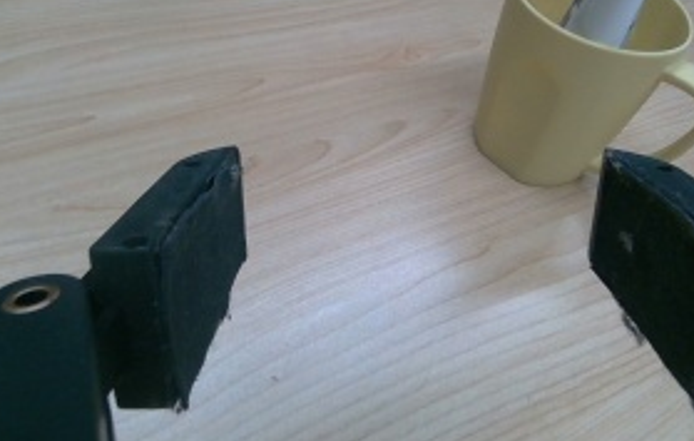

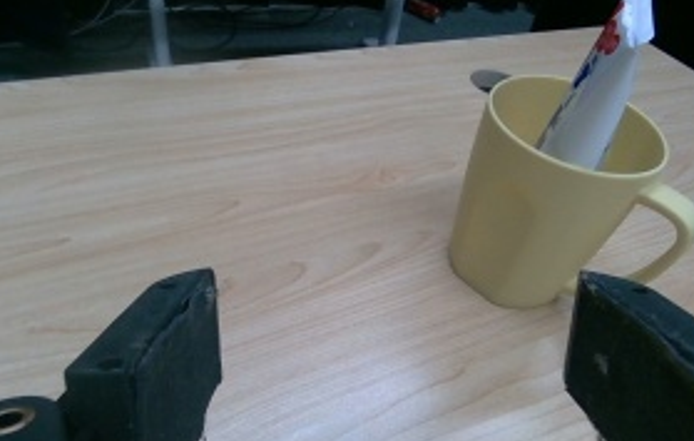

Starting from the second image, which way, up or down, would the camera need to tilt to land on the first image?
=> down
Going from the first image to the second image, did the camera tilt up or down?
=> up
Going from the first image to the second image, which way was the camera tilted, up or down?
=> up
